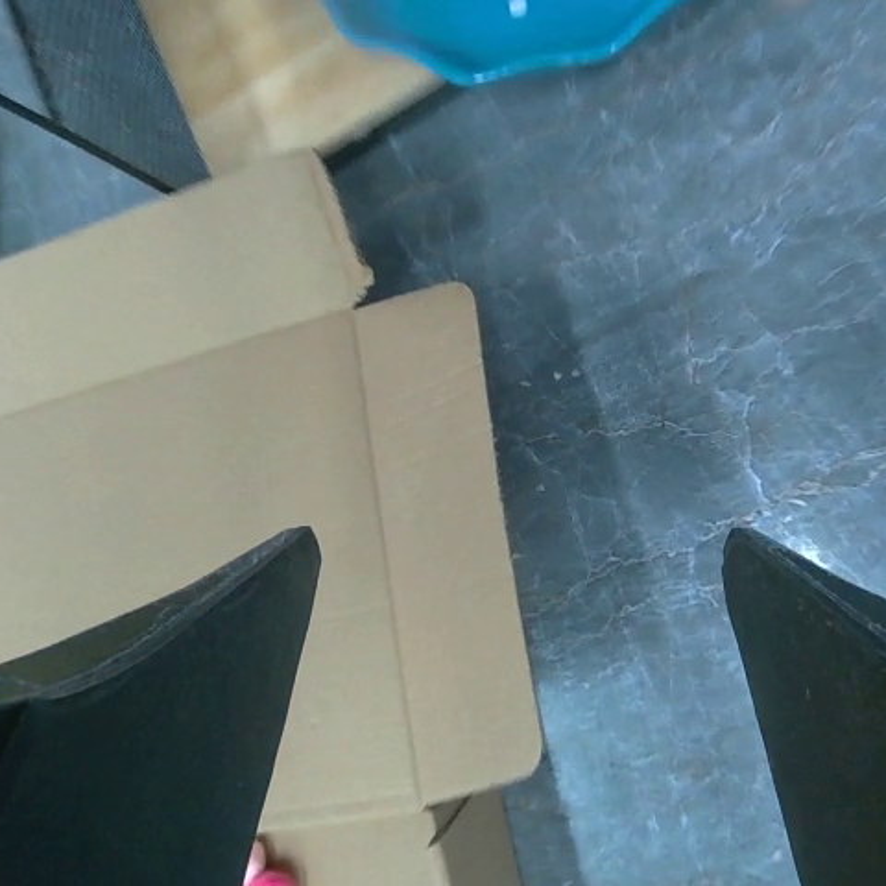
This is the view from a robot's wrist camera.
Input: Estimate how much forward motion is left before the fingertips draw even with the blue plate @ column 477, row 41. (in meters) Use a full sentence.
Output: To be level with the blue plate @ column 477, row 41, the gripper must still advance 0.207 m.
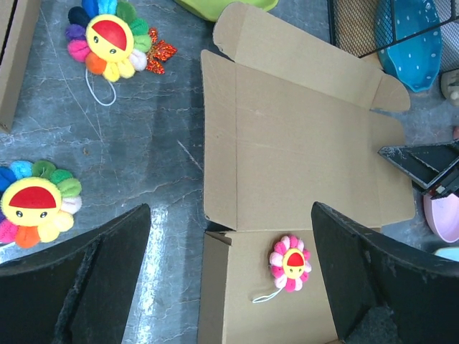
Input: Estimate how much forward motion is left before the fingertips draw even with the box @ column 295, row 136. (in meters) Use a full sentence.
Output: To be level with the box @ column 295, row 136, the gripper must still advance 0.166 m.
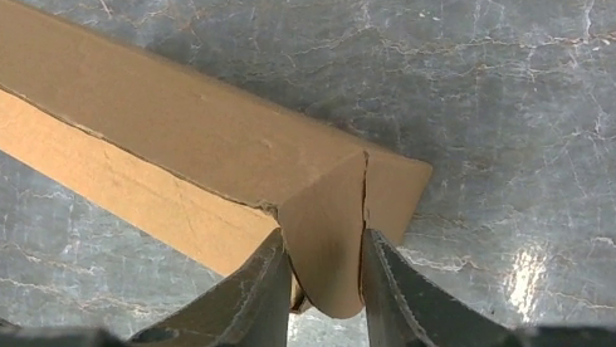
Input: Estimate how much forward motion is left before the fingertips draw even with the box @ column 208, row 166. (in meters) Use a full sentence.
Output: To be level with the box @ column 208, row 166, the gripper must still advance 0.023 m.
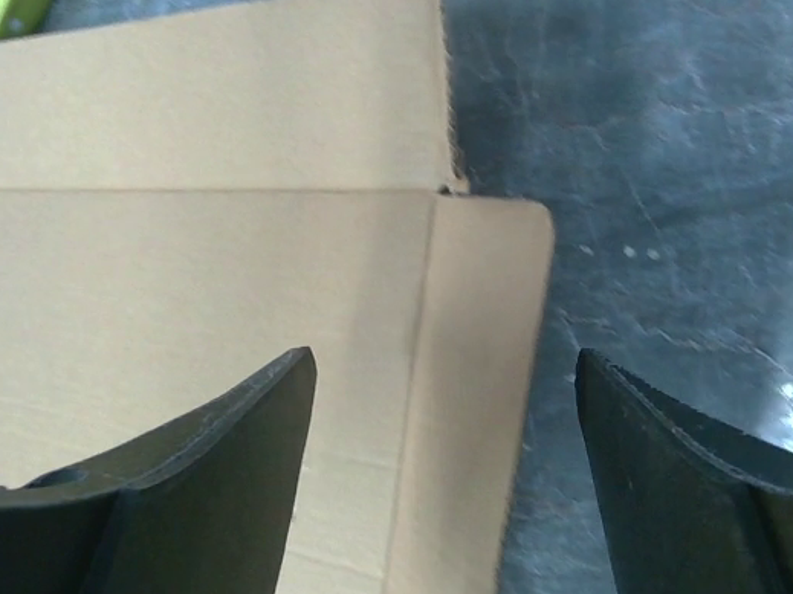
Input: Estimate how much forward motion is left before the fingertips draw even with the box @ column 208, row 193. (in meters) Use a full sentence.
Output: To be level with the box @ column 208, row 193, the gripper must still advance 0.074 m.
